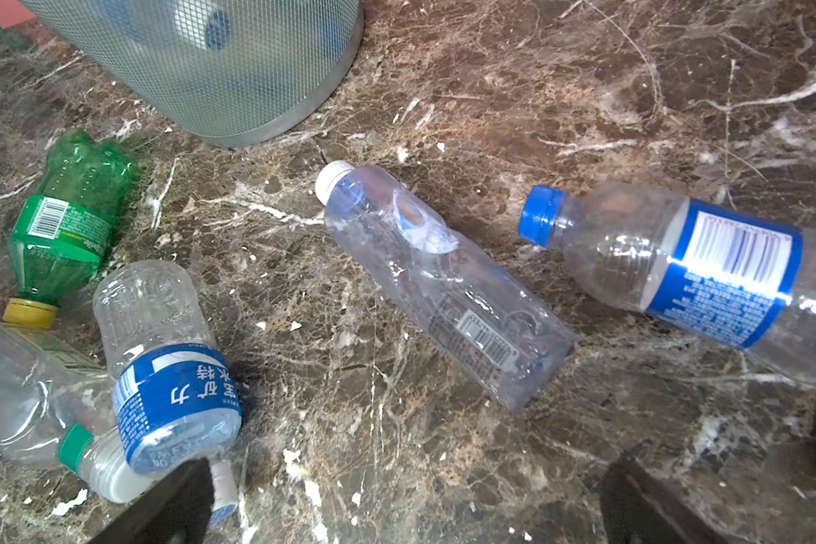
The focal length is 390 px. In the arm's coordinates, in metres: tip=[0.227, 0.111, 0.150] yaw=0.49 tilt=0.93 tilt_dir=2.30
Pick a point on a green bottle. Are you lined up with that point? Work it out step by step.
Green bottle: at (69, 218)
Where the gripper would land, going straight down: (476, 464)
Offset right in the picture ≈ -0.310 m
Offset up in the picture ≈ 0.170 m
Picture right, in the arm's axes = (cos(yaw), sin(yaw)) = (cos(0.49), sin(0.49)) = (0.882, 0.471)
Picture up, in the arm's axes = (-sin(yaw), cos(yaw)) = (-0.471, 0.882)
Move = offset right * picture right + offset up * picture up = -0.310 * (0.882, 0.471) + 0.170 * (-0.471, 0.882) = (-0.353, 0.004) m
New position = tip + move = (0.227, 0.111) + (-0.353, 0.004) = (-0.126, 0.115) m
Distance to move = sqrt((-0.353)^2 + 0.004^2) = 0.353 m
Lined up (within 0.02 m)? 0.353 >= 0.02, so no
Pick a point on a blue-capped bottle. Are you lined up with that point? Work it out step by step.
Blue-capped bottle: at (814, 297)
Where the gripper would land, going straight down: (476, 464)
Offset right in the picture ≈ 0.143 m
Offset up in the picture ≈ 0.056 m
Picture right, in the arm's axes = (cos(yaw), sin(yaw)) = (cos(0.49), sin(0.49)) = (0.882, 0.471)
Picture up, in the arm's axes = (-sin(yaw), cos(yaw)) = (-0.471, 0.882)
Move = offset right * picture right + offset up * picture up = 0.143 * (0.882, 0.471) + 0.056 * (-0.471, 0.882) = (0.100, 0.117) m
New position = tip + move = (0.227, 0.111) + (0.100, 0.117) = (0.327, 0.228) m
Distance to move = sqrt(0.100^2 + 0.117^2) = 0.154 m
Lined up (within 0.02 m)? 0.154 >= 0.02, so no
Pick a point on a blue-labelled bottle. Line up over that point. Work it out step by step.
Blue-labelled bottle: at (480, 314)
Where the gripper would land, going straight down: (476, 464)
Offset right in the picture ≈ 0.015 m
Offset up in the picture ≈ 0.062 m
Picture right, in the arm's axes = (cos(yaw), sin(yaw)) = (cos(0.49), sin(0.49)) = (0.882, 0.471)
Picture up, in the arm's axes = (-sin(yaw), cos(yaw)) = (-0.471, 0.882)
Move = offset right * picture right + offset up * picture up = 0.015 * (0.882, 0.471) + 0.062 * (-0.471, 0.882) = (-0.016, 0.062) m
New position = tip + move = (0.227, 0.111) + (-0.016, 0.062) = (0.211, 0.173) m
Distance to move = sqrt((-0.016)^2 + 0.062^2) = 0.064 m
Lined up before the move (within 0.02 m)? 0.064 >= 0.02, so no
